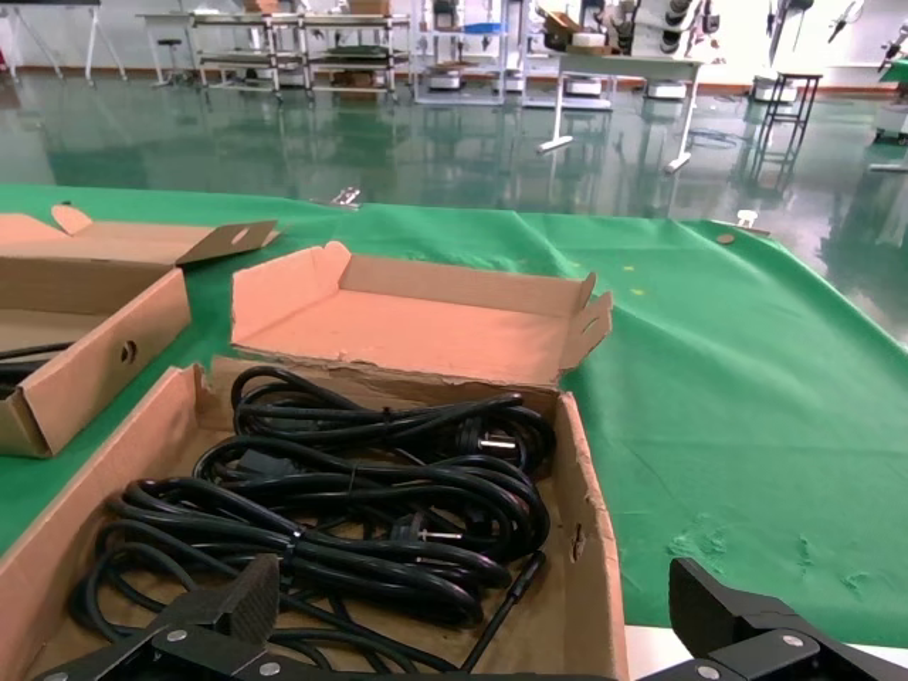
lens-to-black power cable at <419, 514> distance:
28.1 centimeters.
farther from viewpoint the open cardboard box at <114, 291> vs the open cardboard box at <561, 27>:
The open cardboard box at <561, 27>.
